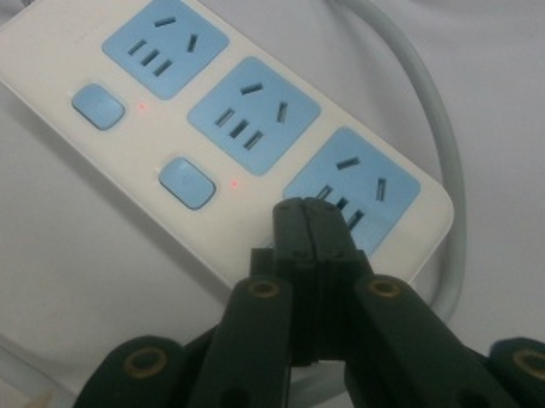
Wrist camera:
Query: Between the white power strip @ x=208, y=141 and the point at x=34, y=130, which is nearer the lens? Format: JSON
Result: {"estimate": "white power strip @ x=208, y=141"}
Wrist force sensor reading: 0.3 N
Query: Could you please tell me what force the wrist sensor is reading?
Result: The wrist force sensor is reading 0.3 N.
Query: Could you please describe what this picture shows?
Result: A dark gripper with its jaws together is positioned over a white power strip with blue sockets and two blue switches, which rests on a pale surface.
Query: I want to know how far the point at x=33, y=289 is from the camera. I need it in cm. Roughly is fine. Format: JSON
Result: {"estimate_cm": 14}
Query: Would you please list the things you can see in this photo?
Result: I can see a white power strip with blue sockets and switches, a grey cable, a dark gripper and a pale surface.
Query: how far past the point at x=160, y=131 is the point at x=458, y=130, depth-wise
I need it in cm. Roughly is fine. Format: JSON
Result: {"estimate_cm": 4}
